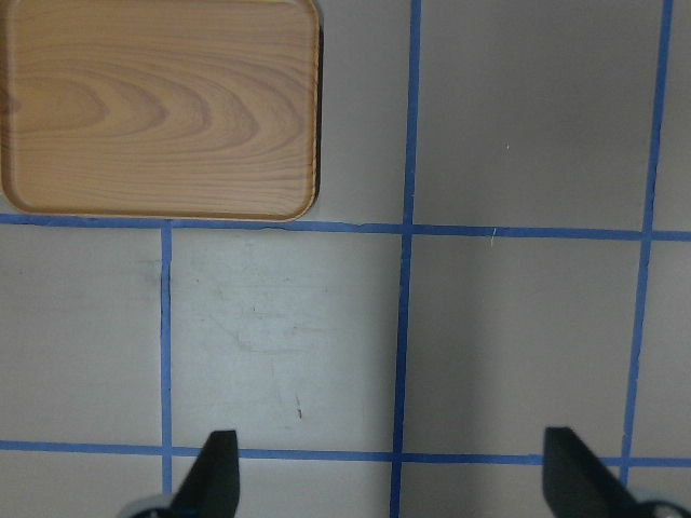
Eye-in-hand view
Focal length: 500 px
please estimate depth for the spot at pixel (605,410)
The depth is 52.2 cm.
Say the depth of the spot at pixel (306,486).
It's 52.7 cm away.
What is the Euclidean distance between the spot at pixel (192,79) and the spot at pixel (59,181)?
About 16.6 cm, straight-line.
dist the spot at pixel (306,486) to the spot at pixel (498,373)?
~23.3 cm
So how far away from us is the spot at pixel (153,110) in this picture?
I'd say 48.6 cm.
Distance, the spot at pixel (153,110) to the spot at pixel (605,410)?
About 54.9 cm.
